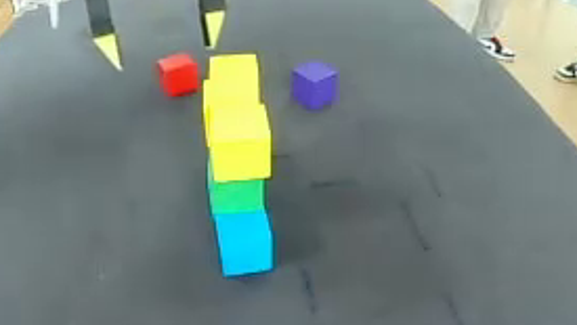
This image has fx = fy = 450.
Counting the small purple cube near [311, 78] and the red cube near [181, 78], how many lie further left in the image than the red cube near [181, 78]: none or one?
none
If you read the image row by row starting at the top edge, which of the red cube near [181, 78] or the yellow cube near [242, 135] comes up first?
the red cube
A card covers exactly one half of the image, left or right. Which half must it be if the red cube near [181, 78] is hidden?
left
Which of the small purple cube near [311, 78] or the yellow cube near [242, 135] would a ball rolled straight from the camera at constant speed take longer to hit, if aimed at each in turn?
the small purple cube
